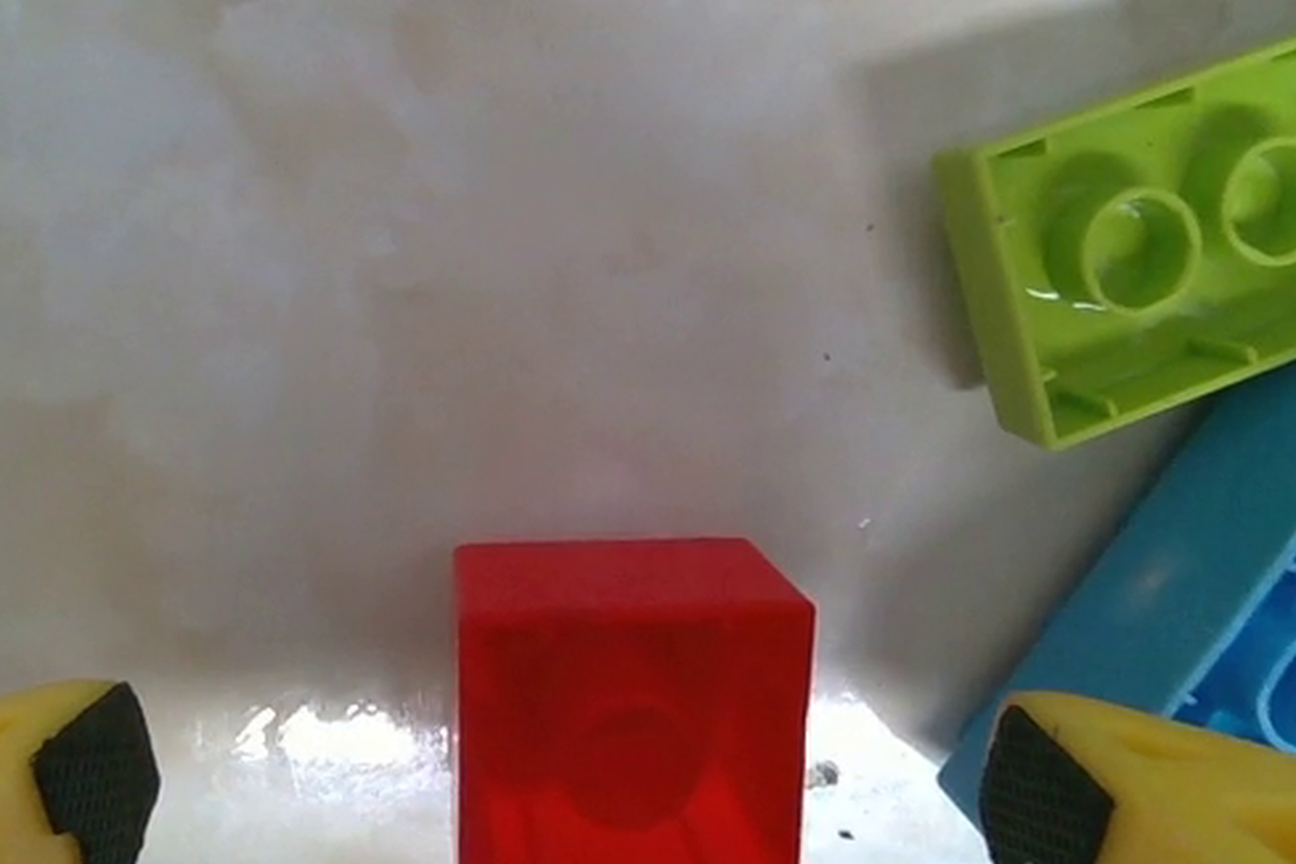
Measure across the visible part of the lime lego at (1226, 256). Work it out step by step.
True size ≈ 3.1 cm
Opposite edges: (1166, 82), (1266, 370)
Size in pixels = √((1266 - 1166)² + (370 - 82)²) = 305 px
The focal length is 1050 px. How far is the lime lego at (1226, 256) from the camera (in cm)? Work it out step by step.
Depth = focal length · true size / size in pixels = 1050 · 3.1 / 305 = 10.7 cm
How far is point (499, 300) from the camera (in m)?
0.109
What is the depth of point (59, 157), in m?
0.102
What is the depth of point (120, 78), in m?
0.101
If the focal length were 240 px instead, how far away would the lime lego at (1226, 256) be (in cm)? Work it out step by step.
Depth = focal length · true size / size in pixels = 240 · 3.1 / 305 = 2.4 cm
